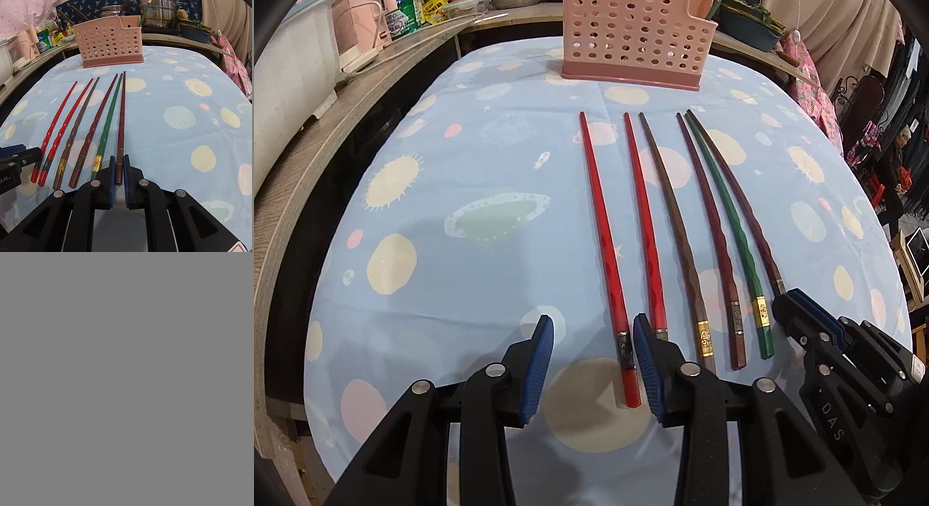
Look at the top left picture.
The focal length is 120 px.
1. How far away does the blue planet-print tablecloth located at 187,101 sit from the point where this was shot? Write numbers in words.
Eighteen centimetres
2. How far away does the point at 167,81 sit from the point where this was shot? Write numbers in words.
Twenty-three centimetres
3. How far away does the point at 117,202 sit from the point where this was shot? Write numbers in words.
Ten centimetres
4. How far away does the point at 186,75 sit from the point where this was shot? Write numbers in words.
Twenty-four centimetres
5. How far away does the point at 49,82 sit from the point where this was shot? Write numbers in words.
Thirty-one centimetres
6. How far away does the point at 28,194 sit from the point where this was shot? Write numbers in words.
Ten centimetres
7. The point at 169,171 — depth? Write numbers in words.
Twelve centimetres
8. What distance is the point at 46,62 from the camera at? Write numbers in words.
Forty-four centimetres
